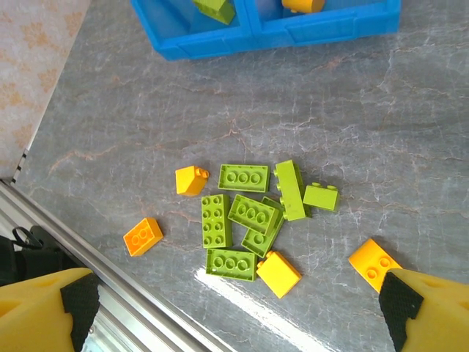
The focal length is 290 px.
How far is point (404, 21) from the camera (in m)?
0.318
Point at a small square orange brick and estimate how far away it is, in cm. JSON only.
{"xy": [143, 236], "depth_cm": 39.5}
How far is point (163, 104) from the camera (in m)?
0.450
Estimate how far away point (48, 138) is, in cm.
56.8
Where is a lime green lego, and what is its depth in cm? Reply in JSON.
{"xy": [325, 198], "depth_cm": 28.8}
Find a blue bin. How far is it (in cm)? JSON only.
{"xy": [173, 33], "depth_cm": 41.7}
